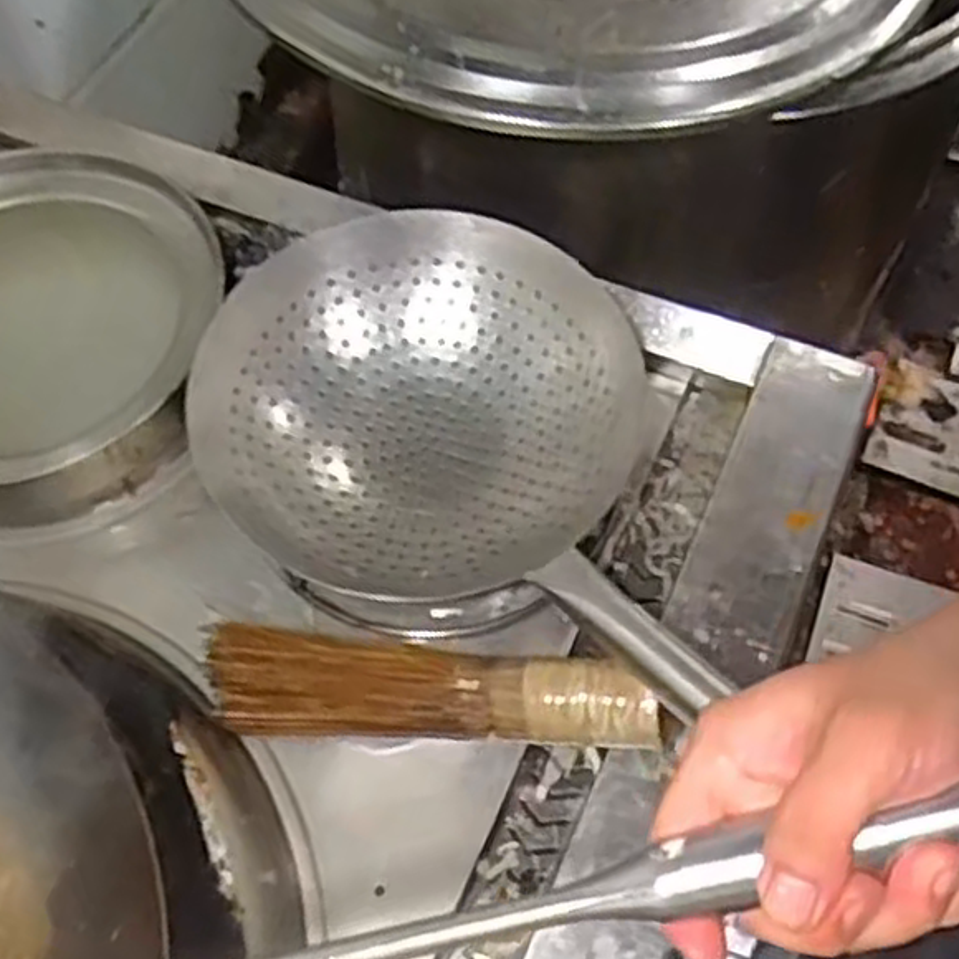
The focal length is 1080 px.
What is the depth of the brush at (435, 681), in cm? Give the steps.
Opposite edges: (207, 681), (657, 698)
Actual span across the view ≈ 27.4 cm
Apparent span = √((657 − 207)² + (698 − 681)²) = 450 px
Depth = focal length × actual span ÷ apparent span = 1080 × 27.4 ÷ 450 = 65.8 cm
